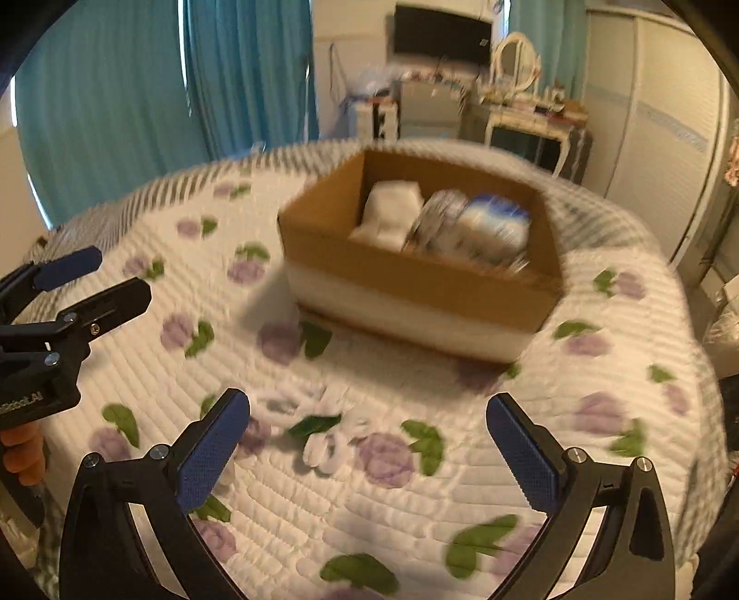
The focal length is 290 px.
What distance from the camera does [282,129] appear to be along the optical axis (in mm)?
1758

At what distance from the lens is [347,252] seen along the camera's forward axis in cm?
18.8

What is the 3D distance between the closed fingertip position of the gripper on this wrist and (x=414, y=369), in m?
0.115

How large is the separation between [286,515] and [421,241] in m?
0.264

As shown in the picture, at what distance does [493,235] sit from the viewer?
0.619 ft

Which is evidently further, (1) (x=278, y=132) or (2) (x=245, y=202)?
(1) (x=278, y=132)

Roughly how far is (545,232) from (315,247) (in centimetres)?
20.2

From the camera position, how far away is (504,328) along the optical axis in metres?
0.191

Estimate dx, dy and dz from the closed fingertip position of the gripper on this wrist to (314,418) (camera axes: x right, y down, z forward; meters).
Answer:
(-0.037, 0.036, 0.047)

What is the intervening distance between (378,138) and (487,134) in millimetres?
744

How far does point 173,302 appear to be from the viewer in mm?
271

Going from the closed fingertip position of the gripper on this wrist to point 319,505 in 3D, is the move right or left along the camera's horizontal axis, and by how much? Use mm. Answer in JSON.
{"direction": "left", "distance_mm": 34}

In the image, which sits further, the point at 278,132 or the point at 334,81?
the point at 278,132

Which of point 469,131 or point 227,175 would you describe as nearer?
point 227,175

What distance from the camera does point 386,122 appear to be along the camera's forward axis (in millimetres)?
1452

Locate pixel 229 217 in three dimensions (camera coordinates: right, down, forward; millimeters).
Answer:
(-203, -135, 366)

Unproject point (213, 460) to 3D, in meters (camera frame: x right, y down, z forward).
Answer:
(-0.049, 0.047, 0.071)

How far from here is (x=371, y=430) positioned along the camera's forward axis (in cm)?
19.8

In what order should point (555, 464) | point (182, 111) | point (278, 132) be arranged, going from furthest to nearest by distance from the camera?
point (278, 132) > point (182, 111) > point (555, 464)

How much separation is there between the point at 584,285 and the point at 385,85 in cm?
174.9

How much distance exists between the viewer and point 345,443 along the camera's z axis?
0.184 meters

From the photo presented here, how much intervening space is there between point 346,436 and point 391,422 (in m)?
0.038

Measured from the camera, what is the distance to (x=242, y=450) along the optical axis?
0.182m

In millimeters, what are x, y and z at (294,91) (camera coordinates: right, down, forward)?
(-536, -1581, 1570)

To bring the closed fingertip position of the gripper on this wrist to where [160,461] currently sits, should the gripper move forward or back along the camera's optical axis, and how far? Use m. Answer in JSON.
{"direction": "back", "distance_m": 0.076}

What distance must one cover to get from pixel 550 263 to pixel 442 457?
17.0 cm

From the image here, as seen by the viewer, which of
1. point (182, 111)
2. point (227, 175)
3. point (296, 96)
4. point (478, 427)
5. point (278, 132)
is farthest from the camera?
point (278, 132)
